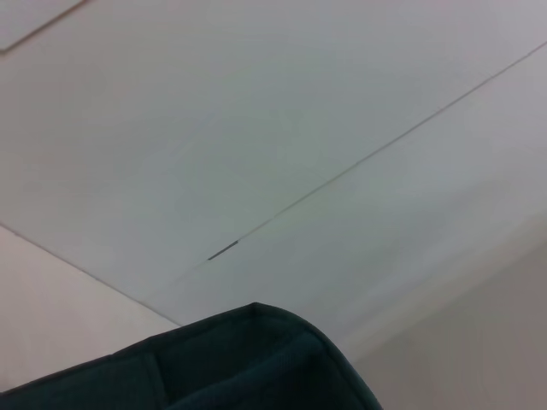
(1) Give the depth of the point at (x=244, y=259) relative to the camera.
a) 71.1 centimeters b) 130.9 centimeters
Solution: a
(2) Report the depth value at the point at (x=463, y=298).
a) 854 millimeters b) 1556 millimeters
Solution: b
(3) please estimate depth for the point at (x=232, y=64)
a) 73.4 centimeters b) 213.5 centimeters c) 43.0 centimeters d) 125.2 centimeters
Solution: c
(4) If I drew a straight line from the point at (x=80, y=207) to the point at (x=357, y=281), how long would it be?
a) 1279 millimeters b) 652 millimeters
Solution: b
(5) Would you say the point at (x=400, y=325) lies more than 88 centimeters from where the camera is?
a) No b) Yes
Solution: b
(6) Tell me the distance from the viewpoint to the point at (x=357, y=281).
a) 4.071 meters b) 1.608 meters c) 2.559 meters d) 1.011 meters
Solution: d
